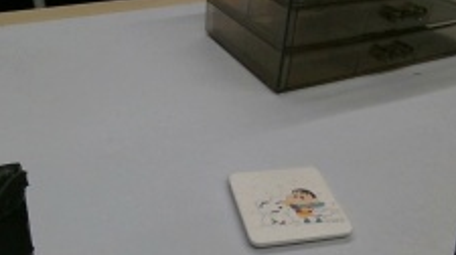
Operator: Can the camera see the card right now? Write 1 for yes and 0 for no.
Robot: 1
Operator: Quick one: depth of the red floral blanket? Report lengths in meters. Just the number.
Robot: not in view
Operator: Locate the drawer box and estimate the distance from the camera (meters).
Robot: <359, 3>, 0.336 m
